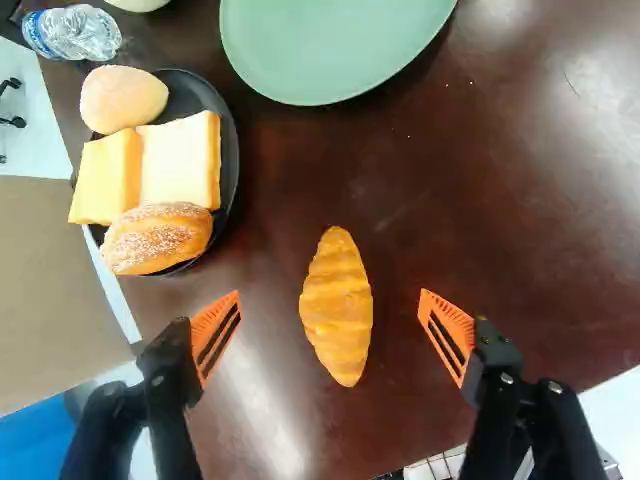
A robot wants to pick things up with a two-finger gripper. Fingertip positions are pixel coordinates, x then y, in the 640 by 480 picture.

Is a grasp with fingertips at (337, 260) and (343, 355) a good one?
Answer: No

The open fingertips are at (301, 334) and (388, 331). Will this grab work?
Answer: Yes

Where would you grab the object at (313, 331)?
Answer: [[296, 307], [384, 299]]

